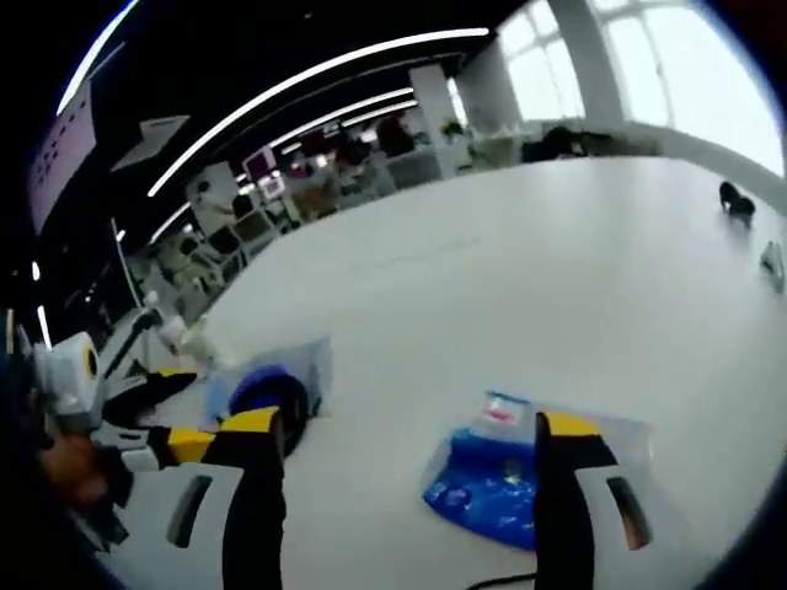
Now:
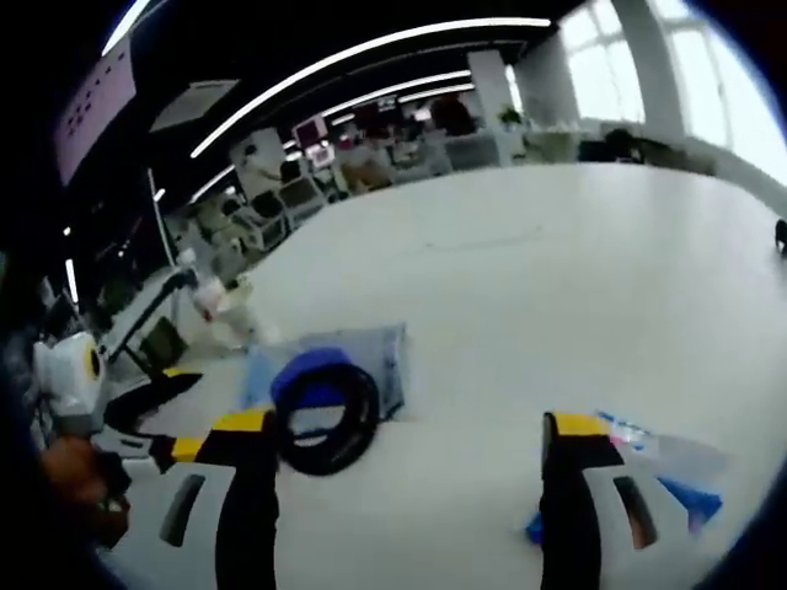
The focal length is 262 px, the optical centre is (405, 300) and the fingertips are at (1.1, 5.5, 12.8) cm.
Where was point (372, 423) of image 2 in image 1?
[302, 423]
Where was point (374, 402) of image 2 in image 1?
[304, 405]
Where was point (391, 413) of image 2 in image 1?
[315, 412]
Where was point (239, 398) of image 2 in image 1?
[204, 417]
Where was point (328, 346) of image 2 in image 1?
[273, 363]
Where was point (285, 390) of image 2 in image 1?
[236, 404]
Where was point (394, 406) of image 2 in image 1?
[315, 405]
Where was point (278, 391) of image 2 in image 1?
[232, 406]
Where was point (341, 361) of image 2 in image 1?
[280, 375]
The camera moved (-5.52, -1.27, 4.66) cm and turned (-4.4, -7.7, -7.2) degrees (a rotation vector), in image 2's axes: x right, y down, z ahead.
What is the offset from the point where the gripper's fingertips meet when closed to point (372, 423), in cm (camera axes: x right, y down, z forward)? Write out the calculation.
Match in image 1: (302, 423)
Lens distortion: too large to triangulate
Depth ≈ 19.5 cm
Right of the camera ≈ -2.7 cm
Down from the camera ≈ 10.1 cm
From the fingertips = (right, down, depth) − fingertips = (-2.7, 10.1, 19.5) − (1.1, 5.5, 12.8) = (-3.8, 4.6, 6.7) cm
Between the fingers? no
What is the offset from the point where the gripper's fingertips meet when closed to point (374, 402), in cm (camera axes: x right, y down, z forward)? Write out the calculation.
Match in image 1: (304, 405)
Lens distortion: too large to triangulate
Depth ≈ 20.9 cm
Right of the camera ≈ -2.6 cm
Down from the camera ≈ 8.7 cm
From the fingertips = (right, down, depth) − fingertips = (-2.6, 8.7, 20.9) − (1.1, 5.5, 12.8) = (-3.7, 3.2, 8.1) cm
Between the fingers? no
